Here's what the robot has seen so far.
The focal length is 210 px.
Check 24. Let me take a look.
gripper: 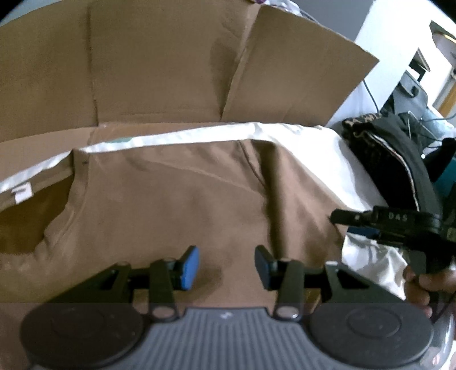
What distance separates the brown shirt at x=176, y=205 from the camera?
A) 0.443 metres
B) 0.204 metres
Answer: B
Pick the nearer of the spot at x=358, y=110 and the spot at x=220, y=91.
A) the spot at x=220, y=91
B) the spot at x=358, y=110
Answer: A
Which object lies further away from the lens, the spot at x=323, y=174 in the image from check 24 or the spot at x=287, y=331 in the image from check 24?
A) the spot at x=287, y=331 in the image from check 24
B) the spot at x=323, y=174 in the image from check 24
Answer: B
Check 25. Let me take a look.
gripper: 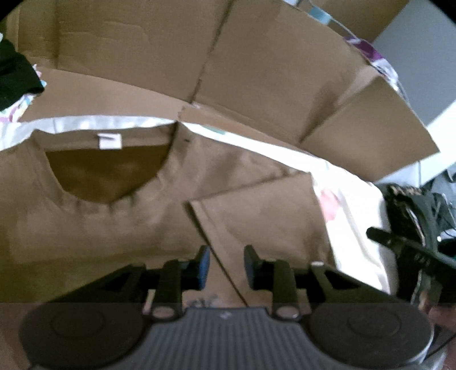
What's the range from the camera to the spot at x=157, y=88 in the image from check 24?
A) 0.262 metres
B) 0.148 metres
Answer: A
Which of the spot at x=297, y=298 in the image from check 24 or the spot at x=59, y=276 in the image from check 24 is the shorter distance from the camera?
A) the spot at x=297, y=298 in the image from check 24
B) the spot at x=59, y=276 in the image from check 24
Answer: A
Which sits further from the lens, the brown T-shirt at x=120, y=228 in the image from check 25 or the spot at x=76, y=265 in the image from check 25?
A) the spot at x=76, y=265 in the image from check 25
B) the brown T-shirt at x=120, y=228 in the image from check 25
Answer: B
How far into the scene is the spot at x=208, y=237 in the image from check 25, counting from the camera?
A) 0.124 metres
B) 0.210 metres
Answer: B
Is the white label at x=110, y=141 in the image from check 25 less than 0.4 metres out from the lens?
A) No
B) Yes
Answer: B
